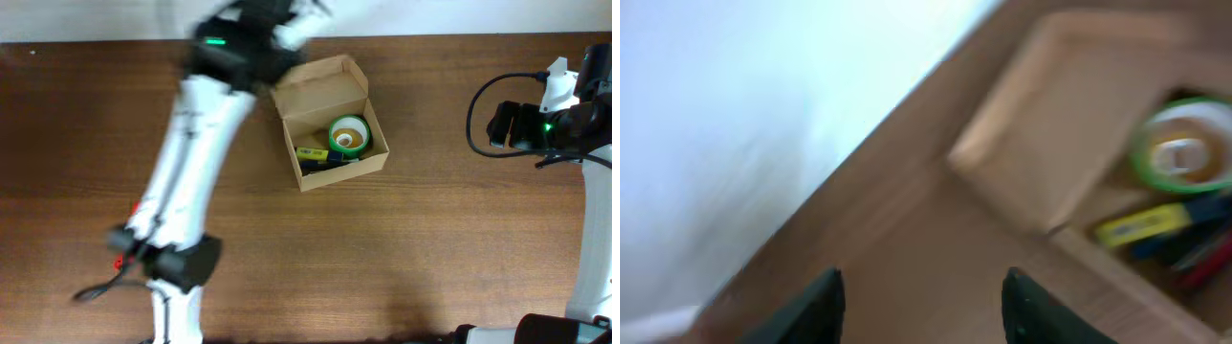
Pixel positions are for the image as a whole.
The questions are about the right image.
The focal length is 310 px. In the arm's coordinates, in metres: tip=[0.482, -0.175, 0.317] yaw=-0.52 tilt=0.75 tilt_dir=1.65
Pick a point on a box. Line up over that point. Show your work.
Box: pixel (1070, 125)
Going straight down, the gripper lands at: (1048, 235)
Offset right in the picture ~ 0.034 m
Offset up in the picture ~ 0.116 m
Picture right, in the arm's axes = (cos(yaw), sin(yaw)) = (cos(-0.52), sin(-0.52)) = (0.868, -0.497)
Picture up, in the arm's axes = (-sin(yaw), cos(yaw)) = (0.497, 0.868)
Move = offset right * picture right + offset up * picture up = 0.034 * (0.868, -0.497) + 0.116 * (0.497, 0.868) = (0.087, 0.084) m
Goal = tip + move = (0.482, -0.175) + (0.087, 0.084) = (0.569, -0.091) m
Distance to move = sqrt(0.087**2 + 0.084**2) = 0.121 m
Lined up before moving (within 0.02 m)? 0.121 >= 0.02, so no
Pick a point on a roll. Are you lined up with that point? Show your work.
Roll: pixel (1179, 154)
Going straight down, the gripper lands at: (1048, 235)
Offset right in the picture ~ 0.135 m
Offset up in the picture ~ 0.088 m
Picture right, in the arm's axes = (cos(yaw), sin(yaw)) = (cos(-0.52), sin(-0.52)) = (0.868, -0.497)
Picture up, in the arm's axes = (-sin(yaw), cos(yaw)) = (0.497, 0.868)
Move = offset right * picture right + offset up * picture up = 0.135 * (0.868, -0.497) + 0.088 * (0.497, 0.868) = (0.161, 0.009) m
Goal = tip + move = (0.482, -0.175) + (0.161, 0.009) = (0.643, -0.166) m
Distance to move = sqrt(0.161**2 + 0.009**2) = 0.161 m
Lined up (within 0.02 m)? 0.161 >= 0.02, so no
